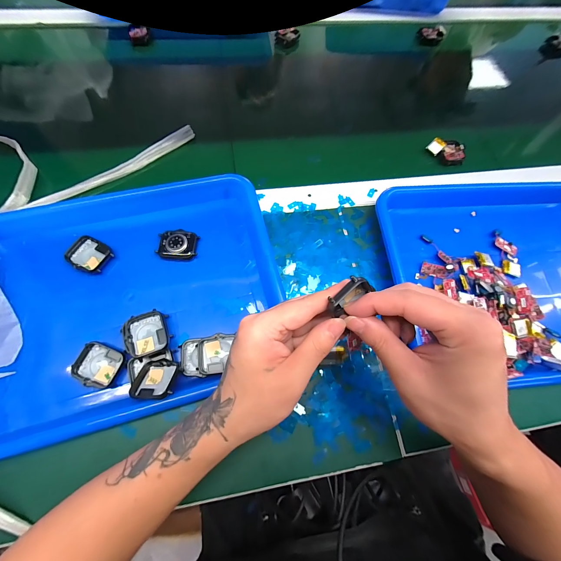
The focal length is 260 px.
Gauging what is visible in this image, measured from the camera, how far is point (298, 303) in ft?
0.61

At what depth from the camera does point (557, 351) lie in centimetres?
29.8

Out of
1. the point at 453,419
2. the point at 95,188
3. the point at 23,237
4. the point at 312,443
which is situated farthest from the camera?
the point at 95,188

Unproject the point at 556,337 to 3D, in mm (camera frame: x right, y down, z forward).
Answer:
(317, 65, 295)

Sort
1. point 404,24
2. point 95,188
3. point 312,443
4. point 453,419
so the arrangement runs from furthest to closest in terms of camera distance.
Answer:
point 404,24, point 95,188, point 312,443, point 453,419

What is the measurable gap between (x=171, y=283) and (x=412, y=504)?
42.7 centimetres

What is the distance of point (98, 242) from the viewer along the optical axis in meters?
0.30

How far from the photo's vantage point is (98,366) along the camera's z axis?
0.26 m

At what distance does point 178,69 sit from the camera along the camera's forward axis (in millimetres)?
2057

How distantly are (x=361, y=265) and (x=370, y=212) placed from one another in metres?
0.08

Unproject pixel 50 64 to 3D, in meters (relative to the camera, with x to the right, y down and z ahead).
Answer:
(-0.527, -0.494, 0.587)

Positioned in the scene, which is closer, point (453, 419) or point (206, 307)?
point (453, 419)

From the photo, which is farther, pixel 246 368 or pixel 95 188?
pixel 95 188

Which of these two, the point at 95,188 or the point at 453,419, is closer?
the point at 453,419

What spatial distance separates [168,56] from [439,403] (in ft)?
2.24

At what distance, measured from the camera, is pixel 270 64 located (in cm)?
75.8

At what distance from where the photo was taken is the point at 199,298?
29.9cm

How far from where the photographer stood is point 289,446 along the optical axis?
0.854ft

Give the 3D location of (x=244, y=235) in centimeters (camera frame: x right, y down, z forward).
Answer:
(-4.6, -5.7, 32.7)

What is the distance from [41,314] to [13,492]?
0.613 ft

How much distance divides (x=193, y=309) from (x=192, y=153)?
245 mm

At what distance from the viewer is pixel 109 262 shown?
11.75 inches

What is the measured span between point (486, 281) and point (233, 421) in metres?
0.32
